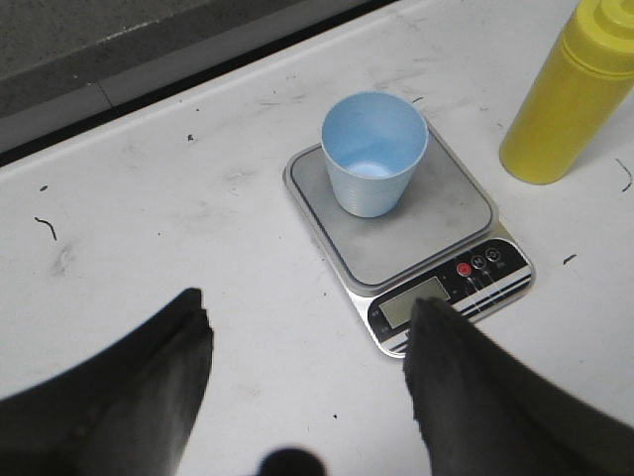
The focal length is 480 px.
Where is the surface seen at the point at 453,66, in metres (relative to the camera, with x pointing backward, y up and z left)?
(-0.527, 0.160, -0.146)

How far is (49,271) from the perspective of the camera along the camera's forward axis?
432 millimetres

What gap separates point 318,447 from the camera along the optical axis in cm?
35.9

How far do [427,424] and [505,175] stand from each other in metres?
0.398

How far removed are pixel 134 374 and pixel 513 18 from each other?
1.956ft

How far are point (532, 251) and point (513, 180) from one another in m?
0.072

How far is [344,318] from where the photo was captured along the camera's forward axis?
0.403 metres

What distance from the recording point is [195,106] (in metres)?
0.512

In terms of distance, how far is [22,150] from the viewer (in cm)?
49.2

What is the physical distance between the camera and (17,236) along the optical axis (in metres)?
0.448

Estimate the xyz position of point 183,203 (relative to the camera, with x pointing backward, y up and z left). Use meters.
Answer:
(-0.458, 0.011, 0.126)

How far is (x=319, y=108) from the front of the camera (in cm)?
50.6

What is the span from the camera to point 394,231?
39.7cm

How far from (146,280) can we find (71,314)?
0.065m

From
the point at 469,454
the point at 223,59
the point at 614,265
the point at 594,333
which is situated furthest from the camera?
the point at 223,59

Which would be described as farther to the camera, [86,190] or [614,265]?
[86,190]

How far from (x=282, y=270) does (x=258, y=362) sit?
8.0 cm

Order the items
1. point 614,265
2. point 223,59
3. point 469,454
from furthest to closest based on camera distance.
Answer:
point 223,59
point 614,265
point 469,454

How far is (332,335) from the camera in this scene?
397mm

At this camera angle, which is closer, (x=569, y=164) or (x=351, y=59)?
(x=569, y=164)

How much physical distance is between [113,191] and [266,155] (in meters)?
0.150

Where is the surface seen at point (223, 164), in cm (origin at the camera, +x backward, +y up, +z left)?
(-47.8, 5.1, 9.3)

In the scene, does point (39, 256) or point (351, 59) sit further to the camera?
point (351, 59)
